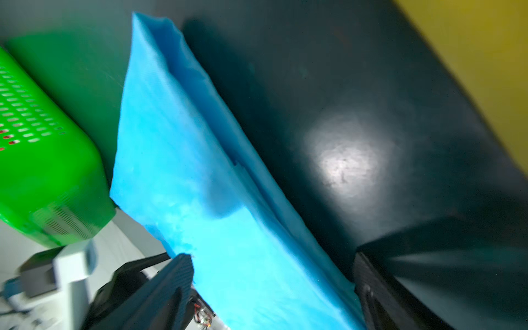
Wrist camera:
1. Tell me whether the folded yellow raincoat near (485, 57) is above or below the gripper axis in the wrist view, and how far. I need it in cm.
Looks like 8.9 centimeters up.
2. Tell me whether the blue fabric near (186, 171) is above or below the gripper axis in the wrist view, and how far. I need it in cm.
Looks like 4.0 centimeters up.
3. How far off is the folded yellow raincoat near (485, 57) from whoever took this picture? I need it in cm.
About 4.3 centimeters from the camera.
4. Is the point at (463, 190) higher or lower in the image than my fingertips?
In the image, the point at (463, 190) appears higher than the fingertips.
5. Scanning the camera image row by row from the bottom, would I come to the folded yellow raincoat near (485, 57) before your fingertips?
No.
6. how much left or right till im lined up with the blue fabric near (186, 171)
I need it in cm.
My estimate is 4.7 centimeters to the left.
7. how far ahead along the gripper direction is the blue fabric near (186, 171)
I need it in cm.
About 2.3 centimeters.
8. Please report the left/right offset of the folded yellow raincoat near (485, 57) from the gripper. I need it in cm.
About 4.7 centimeters to the right, I think.
